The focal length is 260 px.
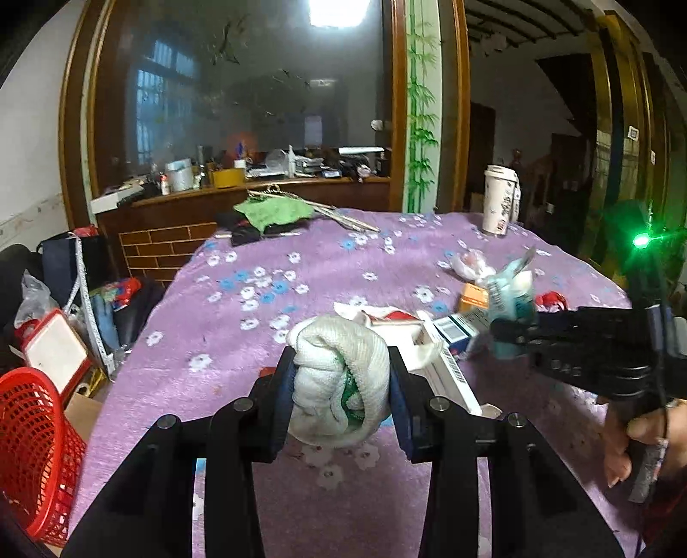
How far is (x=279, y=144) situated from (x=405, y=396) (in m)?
0.981

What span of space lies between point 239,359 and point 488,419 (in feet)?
0.717

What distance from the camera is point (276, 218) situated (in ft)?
1.710

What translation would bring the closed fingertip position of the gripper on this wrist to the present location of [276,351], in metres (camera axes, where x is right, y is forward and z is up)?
(-0.062, 0.115, -0.029)

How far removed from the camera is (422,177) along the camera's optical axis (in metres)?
0.983

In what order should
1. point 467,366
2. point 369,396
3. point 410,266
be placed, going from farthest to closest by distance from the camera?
1. point 410,266
2. point 467,366
3. point 369,396

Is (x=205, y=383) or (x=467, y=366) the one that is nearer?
(x=205, y=383)

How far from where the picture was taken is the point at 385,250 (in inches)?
17.84

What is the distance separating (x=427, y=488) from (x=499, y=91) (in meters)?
5.371

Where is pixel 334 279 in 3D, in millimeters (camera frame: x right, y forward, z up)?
(-9, 372, 9)

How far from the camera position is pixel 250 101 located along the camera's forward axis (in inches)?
29.87

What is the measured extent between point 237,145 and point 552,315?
0.994 metres

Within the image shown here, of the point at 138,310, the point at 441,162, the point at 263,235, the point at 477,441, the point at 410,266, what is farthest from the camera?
the point at 441,162

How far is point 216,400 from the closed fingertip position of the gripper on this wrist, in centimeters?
13.2

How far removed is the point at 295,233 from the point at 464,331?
390mm

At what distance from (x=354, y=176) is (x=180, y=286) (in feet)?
2.032

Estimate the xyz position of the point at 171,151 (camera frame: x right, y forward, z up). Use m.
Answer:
(-0.691, 0.804, 0.546)

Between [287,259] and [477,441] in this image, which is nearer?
[477,441]

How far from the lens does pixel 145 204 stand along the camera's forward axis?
729 millimetres

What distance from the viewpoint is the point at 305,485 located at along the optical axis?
0.133 m

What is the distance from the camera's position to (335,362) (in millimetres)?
99

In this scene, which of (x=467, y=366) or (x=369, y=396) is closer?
(x=369, y=396)

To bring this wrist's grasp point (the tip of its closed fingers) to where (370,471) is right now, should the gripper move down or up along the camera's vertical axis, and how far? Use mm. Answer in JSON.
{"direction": "down", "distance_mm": 89}

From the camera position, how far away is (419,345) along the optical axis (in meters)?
0.180

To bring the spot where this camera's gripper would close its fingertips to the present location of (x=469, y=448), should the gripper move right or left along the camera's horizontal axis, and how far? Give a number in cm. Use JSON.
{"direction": "right", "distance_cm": 3.4}

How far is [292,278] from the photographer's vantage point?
369mm

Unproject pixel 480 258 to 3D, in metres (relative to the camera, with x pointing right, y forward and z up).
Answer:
(0.208, 0.355, 0.041)
